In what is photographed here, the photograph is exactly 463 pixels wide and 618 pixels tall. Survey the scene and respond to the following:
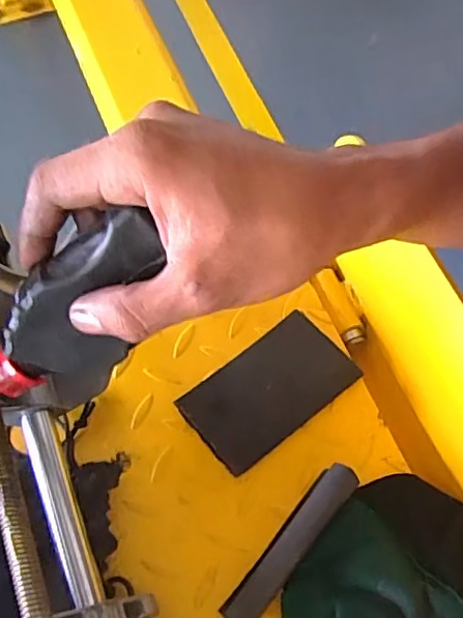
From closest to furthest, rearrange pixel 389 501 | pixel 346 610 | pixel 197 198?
pixel 197 198 < pixel 346 610 < pixel 389 501

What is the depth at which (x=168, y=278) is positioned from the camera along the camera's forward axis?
259mm

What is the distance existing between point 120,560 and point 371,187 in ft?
0.852

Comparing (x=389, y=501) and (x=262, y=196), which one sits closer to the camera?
(x=262, y=196)

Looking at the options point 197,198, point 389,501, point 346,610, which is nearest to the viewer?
point 197,198

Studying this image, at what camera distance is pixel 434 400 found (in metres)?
0.397

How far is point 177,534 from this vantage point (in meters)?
0.361

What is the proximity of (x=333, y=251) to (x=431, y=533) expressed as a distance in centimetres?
20.6

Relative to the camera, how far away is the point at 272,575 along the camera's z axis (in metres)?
0.331

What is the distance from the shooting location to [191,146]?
25.2 centimetres

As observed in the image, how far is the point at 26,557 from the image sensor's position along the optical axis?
280 mm

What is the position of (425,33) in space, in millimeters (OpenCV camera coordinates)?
(616, -847, 1965)

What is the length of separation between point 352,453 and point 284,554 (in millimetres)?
86

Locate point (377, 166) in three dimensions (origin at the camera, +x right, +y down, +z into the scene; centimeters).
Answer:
(6.7, -6.2, 27.5)

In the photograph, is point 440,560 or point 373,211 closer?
point 373,211

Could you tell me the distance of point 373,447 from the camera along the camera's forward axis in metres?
0.387

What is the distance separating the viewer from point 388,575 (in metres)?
0.333

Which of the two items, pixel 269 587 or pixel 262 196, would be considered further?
pixel 269 587

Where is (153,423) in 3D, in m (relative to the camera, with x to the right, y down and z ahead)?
(-0.052, 0.081, 0.403)

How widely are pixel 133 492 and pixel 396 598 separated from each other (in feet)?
0.582

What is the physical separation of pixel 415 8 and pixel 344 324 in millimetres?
1841

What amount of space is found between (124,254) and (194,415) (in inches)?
6.49

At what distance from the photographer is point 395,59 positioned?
1995 mm
